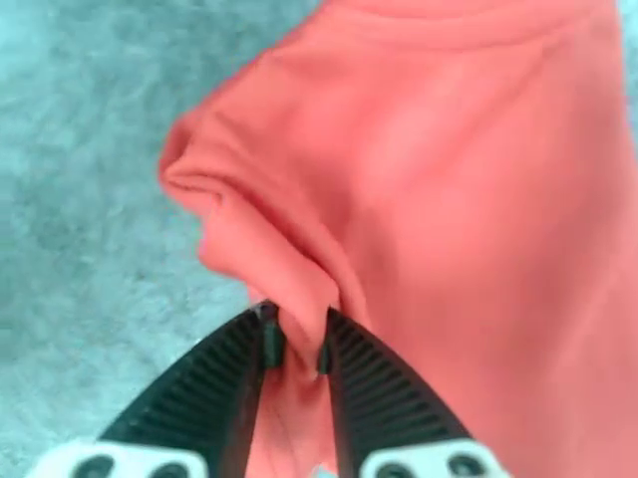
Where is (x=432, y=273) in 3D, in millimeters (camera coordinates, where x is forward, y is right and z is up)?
(159, 37, -12)

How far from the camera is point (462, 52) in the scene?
0.13 meters

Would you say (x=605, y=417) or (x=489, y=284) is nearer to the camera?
(x=489, y=284)

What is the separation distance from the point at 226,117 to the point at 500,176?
89mm

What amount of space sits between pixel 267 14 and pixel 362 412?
0.364ft

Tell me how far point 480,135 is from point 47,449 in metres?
0.21

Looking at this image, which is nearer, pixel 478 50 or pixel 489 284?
pixel 478 50

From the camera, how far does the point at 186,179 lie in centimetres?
14.0

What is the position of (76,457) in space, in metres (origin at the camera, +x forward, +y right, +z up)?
(0.069, -0.039, -0.033)

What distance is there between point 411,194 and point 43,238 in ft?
0.41

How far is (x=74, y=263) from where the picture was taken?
0.16m

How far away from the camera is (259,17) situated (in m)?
0.13

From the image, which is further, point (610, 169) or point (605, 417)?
point (605, 417)

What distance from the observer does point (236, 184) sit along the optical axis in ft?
0.46

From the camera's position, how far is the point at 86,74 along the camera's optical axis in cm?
13.5

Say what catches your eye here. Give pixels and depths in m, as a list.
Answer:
- rumpled red shirt (449,199): 0.149 m

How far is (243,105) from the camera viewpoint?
0.13m

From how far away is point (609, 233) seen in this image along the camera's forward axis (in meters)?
0.15
